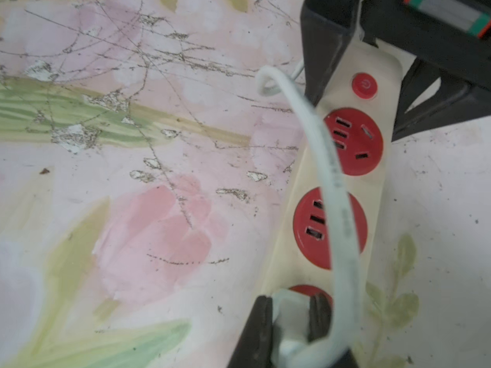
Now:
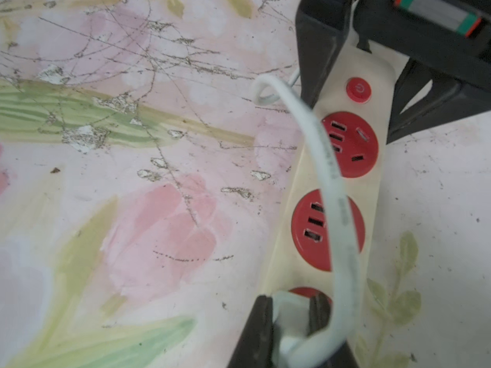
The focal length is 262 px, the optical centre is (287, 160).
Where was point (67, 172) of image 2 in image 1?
[56, 173]
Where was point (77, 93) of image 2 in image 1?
[66, 91]
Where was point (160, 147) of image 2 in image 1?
[153, 147]
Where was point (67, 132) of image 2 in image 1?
[56, 132]
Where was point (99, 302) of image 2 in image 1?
[92, 306]
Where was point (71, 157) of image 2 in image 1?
[61, 158]
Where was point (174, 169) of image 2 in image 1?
[167, 170]
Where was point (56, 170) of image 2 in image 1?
[45, 171]
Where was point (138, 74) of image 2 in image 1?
[130, 71]
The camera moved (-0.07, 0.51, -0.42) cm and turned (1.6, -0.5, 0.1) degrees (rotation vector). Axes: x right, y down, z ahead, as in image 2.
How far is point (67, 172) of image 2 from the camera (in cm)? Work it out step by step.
Same point in image 1: (56, 173)
Lens distortion: small
With the camera's turn undone = (56, 173) rotated by (-1.6, 0.5, -0.1) degrees = (60, 181)
Disparity in y = 181 - 172 = 9 px, too small to triangulate
Estimated depth ~ 16.5 cm
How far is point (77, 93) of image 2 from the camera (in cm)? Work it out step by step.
Same point in image 1: (66, 91)
Lens distortion: small, but non-square pixels can throw off triangulation
Estimated depth ~ 18.0 cm
